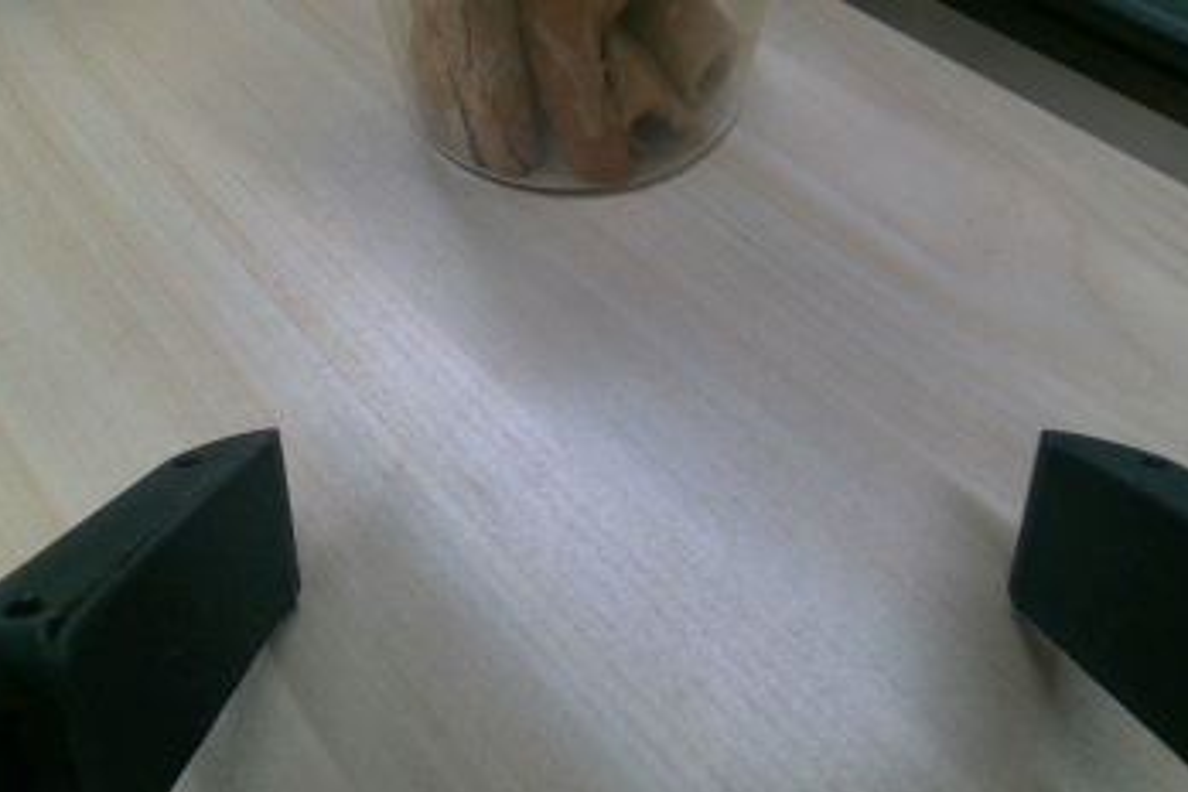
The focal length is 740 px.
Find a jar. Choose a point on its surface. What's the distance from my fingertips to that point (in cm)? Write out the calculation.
Where the fingertips would meet: at (644, 452), depth ≈ 11.2 cm
Jar: at (575, 93), depth ≈ 11.1 cm
Ahead = object depth - fingertip depth = 11.1 - 11.2 = -0.1 cm
Right of the fingertips ≈ -1.0 cm
Down from the fingertips ≈ -5.4 cm
Total distance = √(ahead² + right² + down²) = √((-0.1)² + (-1.0)² + (-5.4)²) = 5.5 cm
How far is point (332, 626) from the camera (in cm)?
9.4
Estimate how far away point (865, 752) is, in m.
0.088
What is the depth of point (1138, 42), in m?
0.124
